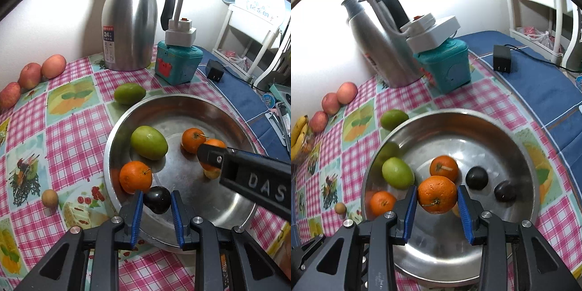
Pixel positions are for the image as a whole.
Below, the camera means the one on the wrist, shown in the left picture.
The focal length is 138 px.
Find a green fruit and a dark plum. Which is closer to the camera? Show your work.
Green fruit: pixel (148, 143), depth ≈ 16.8 cm
Dark plum: pixel (157, 200), depth ≈ 11.1 cm
Comparison: 11.1 < 16.8
Answer: dark plum
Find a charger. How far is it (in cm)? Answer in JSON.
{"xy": [214, 72], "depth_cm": 28.6}
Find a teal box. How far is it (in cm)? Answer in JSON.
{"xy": [178, 63], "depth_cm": 21.6}
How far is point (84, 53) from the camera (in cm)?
29.1
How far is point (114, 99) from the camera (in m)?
0.23
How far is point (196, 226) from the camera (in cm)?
7.1
